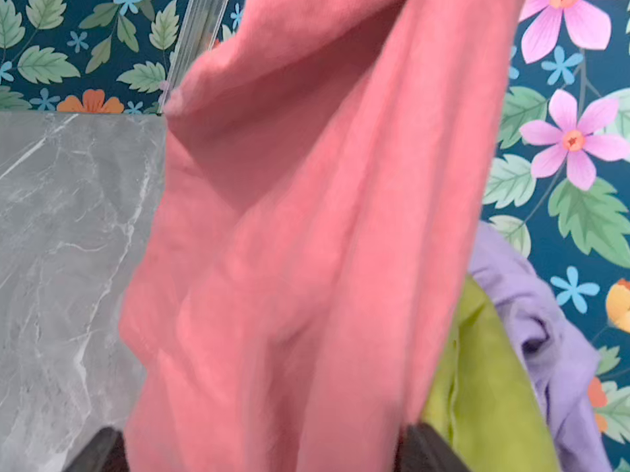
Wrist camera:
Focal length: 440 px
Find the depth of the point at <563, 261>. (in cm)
Approx. 40.7 centimetres

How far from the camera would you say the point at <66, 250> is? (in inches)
Approx. 14.5 inches

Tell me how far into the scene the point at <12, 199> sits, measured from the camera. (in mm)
Approx. 376 millimetres

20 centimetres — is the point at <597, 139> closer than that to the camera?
No

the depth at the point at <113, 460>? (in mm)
Approx. 83 millimetres

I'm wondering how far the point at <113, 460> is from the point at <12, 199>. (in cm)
Approx. 38.6 centimetres

